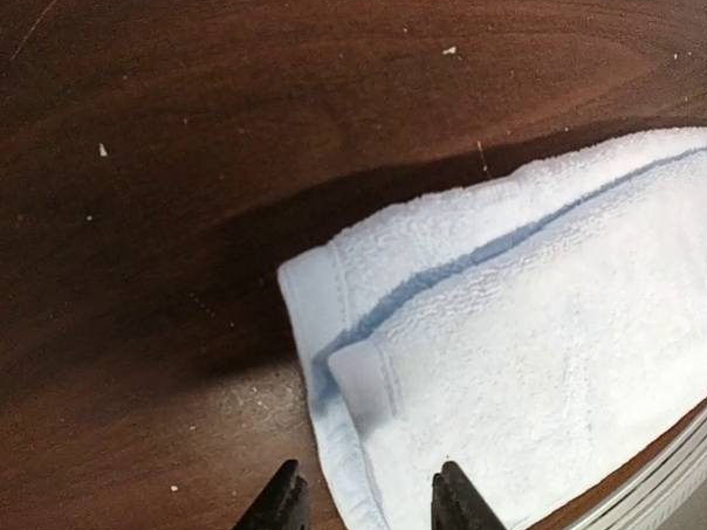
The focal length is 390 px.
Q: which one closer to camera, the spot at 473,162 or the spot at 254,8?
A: The spot at 254,8
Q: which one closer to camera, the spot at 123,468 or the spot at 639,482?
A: The spot at 123,468
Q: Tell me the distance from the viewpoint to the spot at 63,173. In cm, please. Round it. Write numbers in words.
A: Ten centimetres
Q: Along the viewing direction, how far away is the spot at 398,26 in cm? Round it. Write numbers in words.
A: Twelve centimetres
